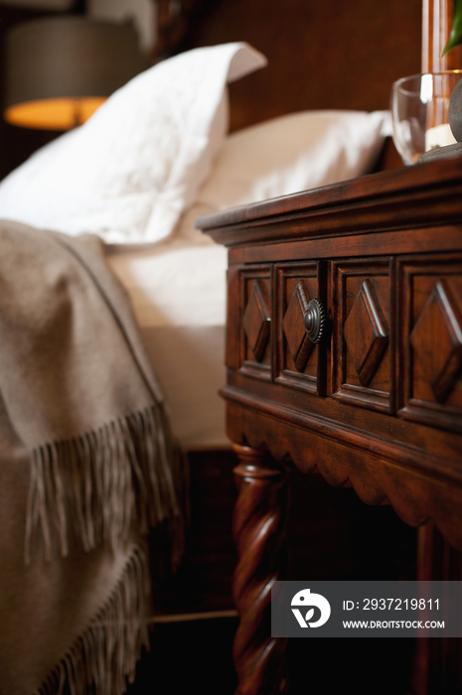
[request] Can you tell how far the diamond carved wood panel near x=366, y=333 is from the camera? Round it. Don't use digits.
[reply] Ninety-five centimetres.
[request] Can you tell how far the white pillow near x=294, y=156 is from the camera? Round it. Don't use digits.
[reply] One hundred sixty-four centimetres.
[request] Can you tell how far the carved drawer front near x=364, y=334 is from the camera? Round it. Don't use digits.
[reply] Ninety-six centimetres.
